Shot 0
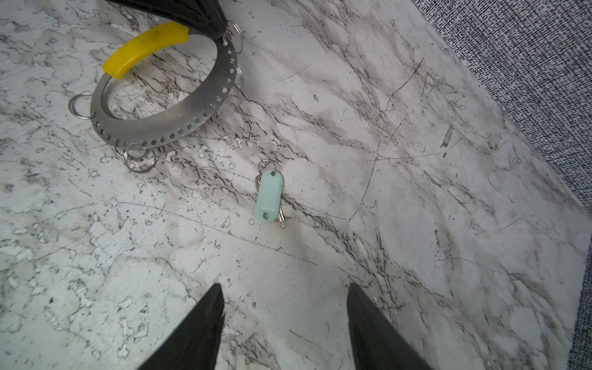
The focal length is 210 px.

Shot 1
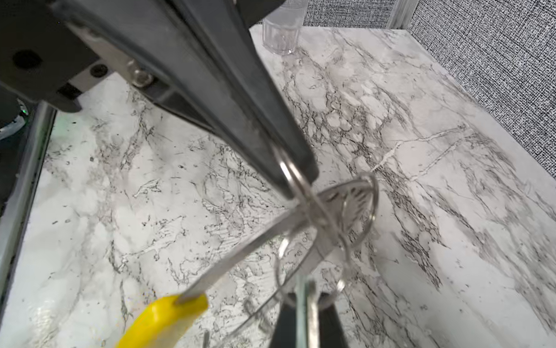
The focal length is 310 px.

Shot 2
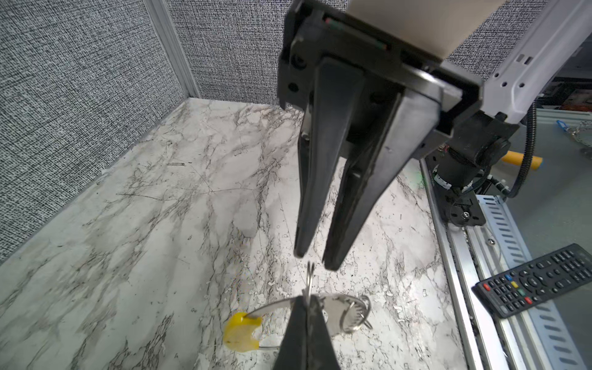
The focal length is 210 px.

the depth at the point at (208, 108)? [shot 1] The point at (208, 108) sits 0.065 metres from the camera.
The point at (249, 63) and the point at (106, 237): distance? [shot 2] The point at (249, 63) and the point at (106, 237) are 0.559 metres apart.
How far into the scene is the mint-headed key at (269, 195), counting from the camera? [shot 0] The camera is separated from the mint-headed key at (269, 195) by 0.200 metres.
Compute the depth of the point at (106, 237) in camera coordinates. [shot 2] The distance from the camera to the point at (106, 237) is 0.364 metres.
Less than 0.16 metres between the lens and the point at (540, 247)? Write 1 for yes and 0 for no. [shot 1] 0
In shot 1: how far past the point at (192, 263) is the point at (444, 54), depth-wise Relative to the point at (192, 263), the point at (444, 54) is further back by 0.352 metres.
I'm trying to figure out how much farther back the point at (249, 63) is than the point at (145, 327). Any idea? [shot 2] From the viewpoint, the point at (249, 63) is farther than the point at (145, 327) by approximately 0.369 metres.
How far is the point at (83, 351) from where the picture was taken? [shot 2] From where the picture was taken, the point at (83, 351) is about 0.263 metres away.
